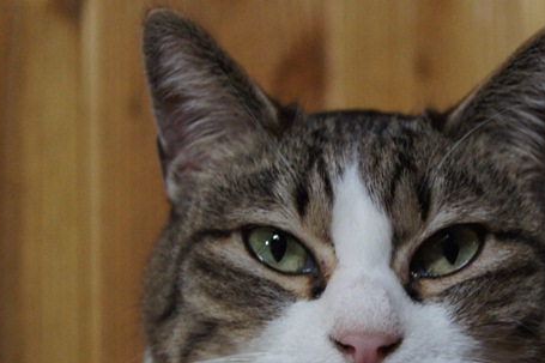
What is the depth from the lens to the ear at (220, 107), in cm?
38.5
